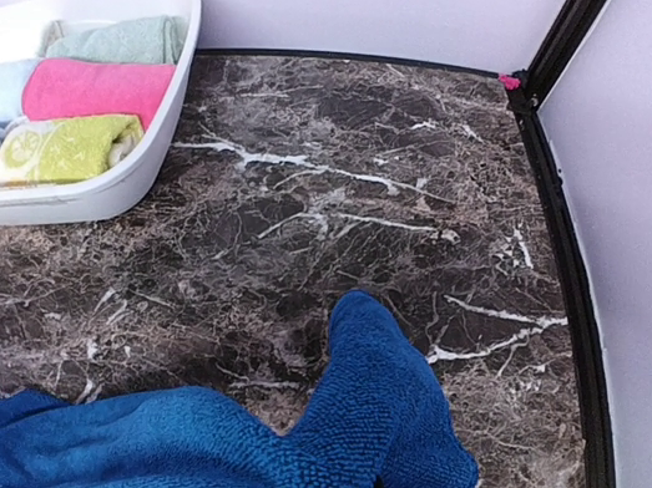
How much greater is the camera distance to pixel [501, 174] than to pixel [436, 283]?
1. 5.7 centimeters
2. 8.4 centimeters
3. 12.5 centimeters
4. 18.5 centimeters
1

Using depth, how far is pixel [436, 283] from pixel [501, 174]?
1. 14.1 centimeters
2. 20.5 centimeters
1

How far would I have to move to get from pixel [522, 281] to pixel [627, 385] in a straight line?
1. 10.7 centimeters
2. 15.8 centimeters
2

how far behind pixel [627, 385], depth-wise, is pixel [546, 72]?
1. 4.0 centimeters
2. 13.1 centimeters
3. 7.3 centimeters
2

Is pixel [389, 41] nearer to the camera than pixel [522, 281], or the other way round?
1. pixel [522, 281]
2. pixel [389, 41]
1

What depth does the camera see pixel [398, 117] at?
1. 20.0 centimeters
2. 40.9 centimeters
2

